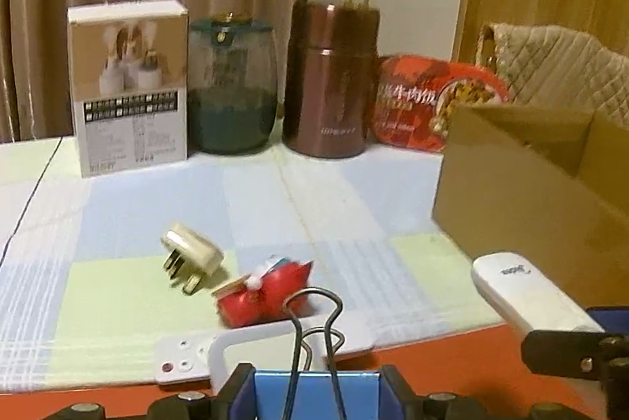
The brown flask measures 0.11 meters across.
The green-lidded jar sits 0.54 meters from the camera.
